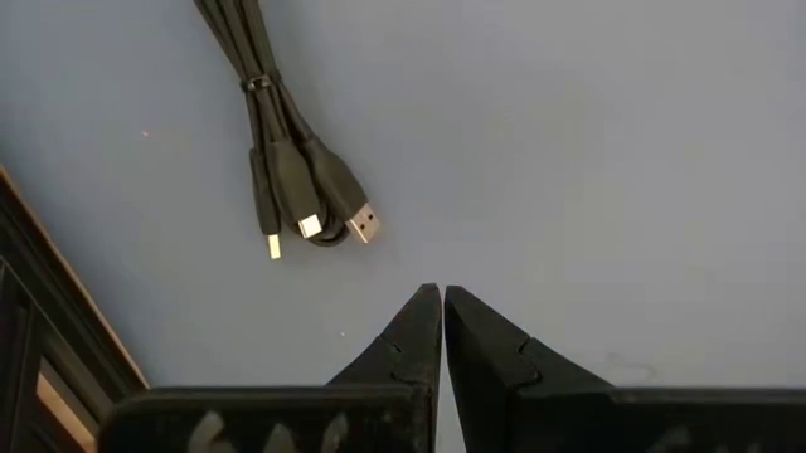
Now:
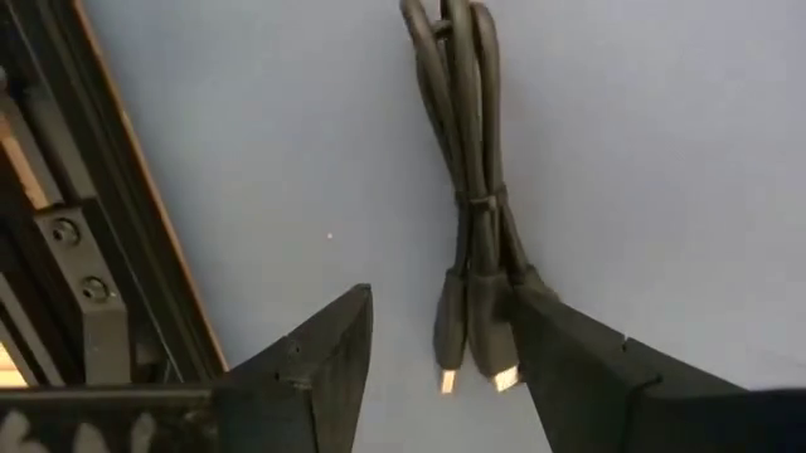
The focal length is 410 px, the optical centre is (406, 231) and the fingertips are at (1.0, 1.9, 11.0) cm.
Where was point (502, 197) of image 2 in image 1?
[277, 78]
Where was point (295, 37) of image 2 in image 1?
out of view
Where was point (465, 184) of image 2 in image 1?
[244, 71]
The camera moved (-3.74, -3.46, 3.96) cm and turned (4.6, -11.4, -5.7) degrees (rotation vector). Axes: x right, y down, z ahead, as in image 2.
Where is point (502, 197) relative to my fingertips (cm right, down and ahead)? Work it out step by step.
Same point in image 1: (277, 78)
Lens distortion: small
Corrected for the turn = (277, 78) rotated by (-4.6, 11.4, 5.7) degrees = (378, 112)
Parallax in x = 378 - 502 = -124 px
Pixels from centre = 378 - 406 = -28 px
Depth = (focal length * move right - pixels from centre * move ahead) / parallax = (410 * (-3.74) - (-28) * 3.96) / (-124) = (-1533.4 - (-110.88)) / (-124) = -1422.52 / (-124) = 11.5 cm
Right of the camera = (x - centre x) * depth / focal length = (502 - 406) * 11.5 / 410 = 2.7 cm
Down from the camera = (y - centre y) * depth / focal length = (197 - 231) * 11.5 / 410 = -1.0 cm
Offset = (right, down, depth) - fingertips = (2.7, -1.0, 11.5) - (1.0, 1.9, 11.0) = (1.7, -2.9, 0.5) cm
Would closing now pinch that exact spot? no
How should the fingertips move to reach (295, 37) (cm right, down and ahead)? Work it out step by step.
Same point in image 1: out of view, so can't triangulate
Depth by eye ~ 11.3 cm
Right of the camera = (x - centre x) * depth / focal length = (295 - 406) * 11.3 / 410 = -3.1 cm
Down from the camera = (y - centre y) * depth / focal length = (37 - 231) * 11.3 / 410 = -5.3 cm
Offset = (right, down, depth) - fingertips = (-3.1, -5.3, 11.3) - (1.0, 1.9, 11.0) = (-4.1, -7.2, 0.3) cm
Would closing now pinch that exact spot? no
